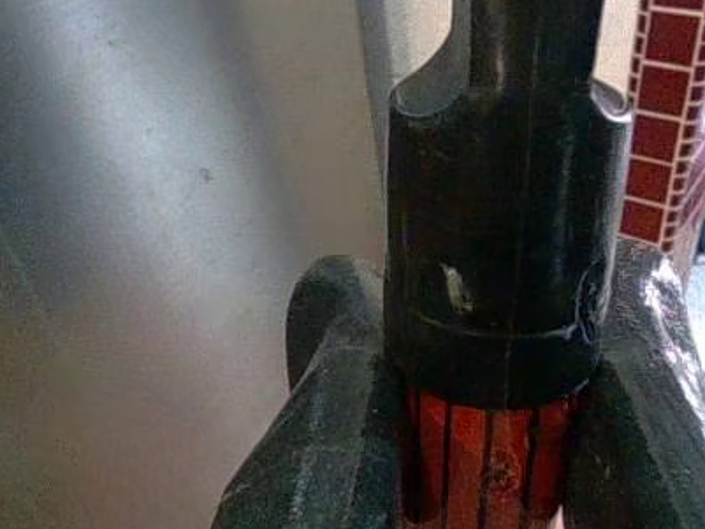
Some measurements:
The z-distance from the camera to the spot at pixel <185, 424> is 70.6 cm.
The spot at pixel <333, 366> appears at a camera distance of 7.7 cm.
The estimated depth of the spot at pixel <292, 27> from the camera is 68.5 cm.
